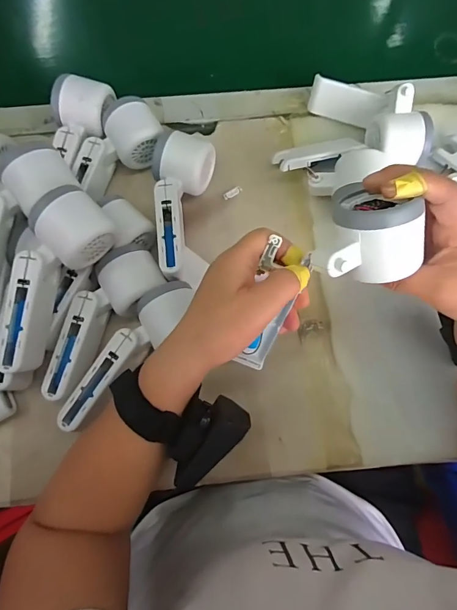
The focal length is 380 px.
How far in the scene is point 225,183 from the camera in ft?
1.44

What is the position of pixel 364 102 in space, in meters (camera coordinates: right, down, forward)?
(0.152, -0.226, 0.422)

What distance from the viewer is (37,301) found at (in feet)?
1.06

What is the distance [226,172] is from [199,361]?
0.27 m

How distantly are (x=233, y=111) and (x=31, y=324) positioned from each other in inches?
13.35

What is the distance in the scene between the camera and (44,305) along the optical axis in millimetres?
336

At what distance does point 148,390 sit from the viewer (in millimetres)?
261

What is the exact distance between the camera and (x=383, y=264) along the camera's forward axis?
10.26 inches

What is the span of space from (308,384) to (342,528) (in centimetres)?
14.8

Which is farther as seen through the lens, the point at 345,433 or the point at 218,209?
the point at 218,209

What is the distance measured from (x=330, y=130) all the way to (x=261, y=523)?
43.9 cm

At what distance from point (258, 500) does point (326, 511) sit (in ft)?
0.24

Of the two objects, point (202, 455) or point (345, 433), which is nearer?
point (202, 455)

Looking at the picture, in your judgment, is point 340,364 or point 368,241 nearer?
point 368,241

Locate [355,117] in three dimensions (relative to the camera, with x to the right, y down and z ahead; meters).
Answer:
(0.146, -0.215, 0.432)

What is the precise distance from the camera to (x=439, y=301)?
27.4 centimetres

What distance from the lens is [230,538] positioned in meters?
0.36

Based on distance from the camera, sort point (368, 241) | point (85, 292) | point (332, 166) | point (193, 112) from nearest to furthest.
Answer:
1. point (368, 241)
2. point (85, 292)
3. point (332, 166)
4. point (193, 112)

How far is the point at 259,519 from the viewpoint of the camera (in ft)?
1.25

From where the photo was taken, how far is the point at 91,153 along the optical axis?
0.40 metres

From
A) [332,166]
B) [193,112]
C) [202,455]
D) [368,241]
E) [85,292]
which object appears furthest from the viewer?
[193,112]

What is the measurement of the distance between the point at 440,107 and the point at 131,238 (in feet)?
1.33

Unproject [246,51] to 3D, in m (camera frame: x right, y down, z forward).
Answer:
(0.040, -0.559, 0.832)
